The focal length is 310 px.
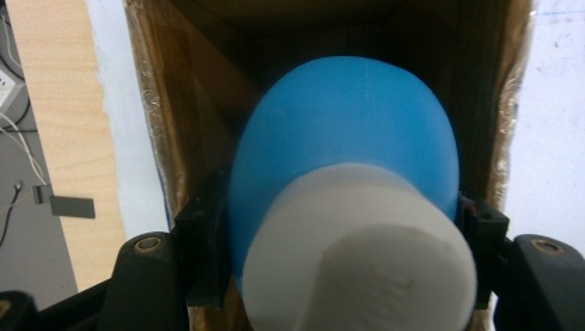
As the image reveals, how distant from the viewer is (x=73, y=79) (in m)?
0.281

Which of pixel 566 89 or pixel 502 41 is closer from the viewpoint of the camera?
pixel 502 41

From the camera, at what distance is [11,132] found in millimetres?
1064

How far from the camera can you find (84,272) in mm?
342

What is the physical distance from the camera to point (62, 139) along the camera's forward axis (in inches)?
11.85

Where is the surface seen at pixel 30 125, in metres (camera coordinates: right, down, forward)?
(-0.906, -0.138, 1.051)

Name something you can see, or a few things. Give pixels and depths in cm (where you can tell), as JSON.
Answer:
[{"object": "blue bottle", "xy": [348, 131]}, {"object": "white cap", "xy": [362, 255], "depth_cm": 5.3}]

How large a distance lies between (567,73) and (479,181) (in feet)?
0.743

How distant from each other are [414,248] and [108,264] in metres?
0.373

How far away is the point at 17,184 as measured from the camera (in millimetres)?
1117

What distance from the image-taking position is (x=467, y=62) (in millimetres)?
97

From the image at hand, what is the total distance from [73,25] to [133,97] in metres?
0.081

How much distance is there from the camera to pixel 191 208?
0.254ft

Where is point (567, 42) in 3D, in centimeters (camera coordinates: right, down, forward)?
(19.9, -8.9, 21.8)

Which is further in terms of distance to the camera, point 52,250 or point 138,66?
point 52,250

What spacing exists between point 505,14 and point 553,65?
0.676 ft

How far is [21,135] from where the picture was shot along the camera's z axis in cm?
106.3

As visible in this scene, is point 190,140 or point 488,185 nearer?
point 488,185
